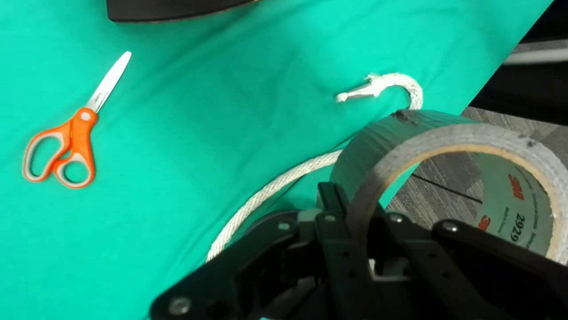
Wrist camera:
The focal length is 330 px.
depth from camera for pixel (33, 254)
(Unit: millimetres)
438 mm
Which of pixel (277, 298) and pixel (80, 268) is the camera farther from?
Pixel (80, 268)
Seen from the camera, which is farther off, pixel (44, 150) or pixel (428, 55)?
Pixel (428, 55)
